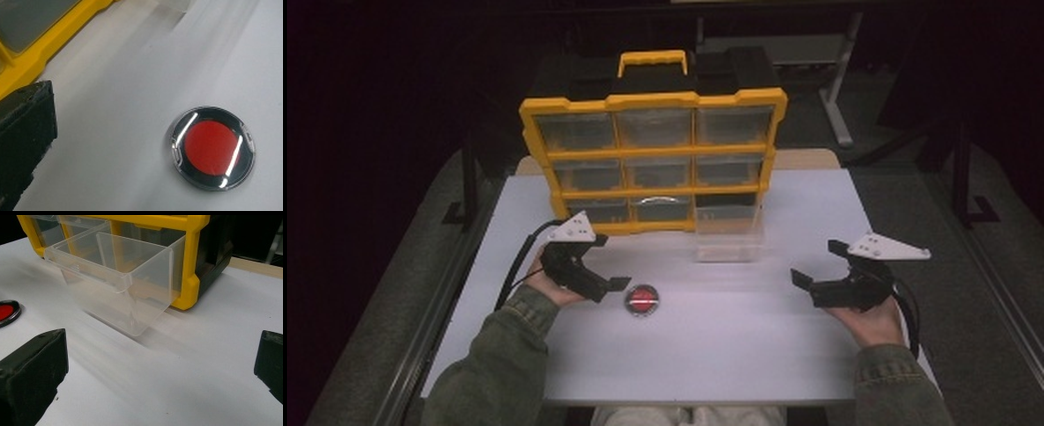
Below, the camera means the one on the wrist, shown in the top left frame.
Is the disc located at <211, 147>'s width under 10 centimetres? Yes
